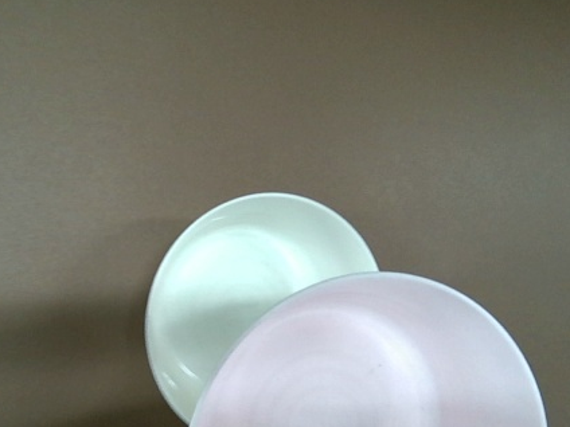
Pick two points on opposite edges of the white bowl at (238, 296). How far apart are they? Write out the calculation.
Actual span ~ 11.7 cm
Edges: (148, 356), (330, 209)
Span in the image = sqrt((330 - 148)**2 + (356 - 209)**2) = 234 px
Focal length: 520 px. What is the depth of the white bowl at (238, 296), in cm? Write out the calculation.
Distance = focal length * actual span / span in the image = 520 * 11.7 / 234 = 26.0 cm
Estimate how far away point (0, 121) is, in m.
0.243
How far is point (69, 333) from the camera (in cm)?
25.5
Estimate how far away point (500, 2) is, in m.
0.332
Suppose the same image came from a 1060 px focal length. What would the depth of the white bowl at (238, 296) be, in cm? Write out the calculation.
Distance = focal length * actual span / span in the image = 1060 * 11.7 / 234 = 53.0 cm
